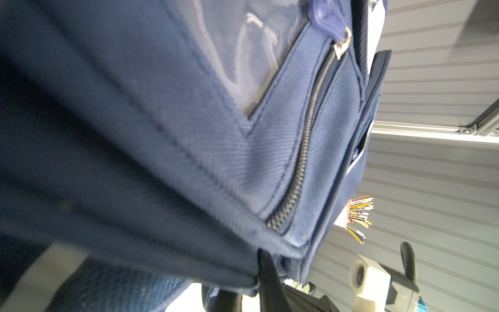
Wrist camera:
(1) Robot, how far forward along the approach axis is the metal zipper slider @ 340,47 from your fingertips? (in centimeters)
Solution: About 5.8 cm, forward only.
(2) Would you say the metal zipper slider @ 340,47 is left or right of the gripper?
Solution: For the metal zipper slider @ 340,47, it's right.
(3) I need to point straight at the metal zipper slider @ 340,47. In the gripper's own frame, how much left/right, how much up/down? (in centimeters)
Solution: Shift 5.6 cm right and 9.5 cm up.
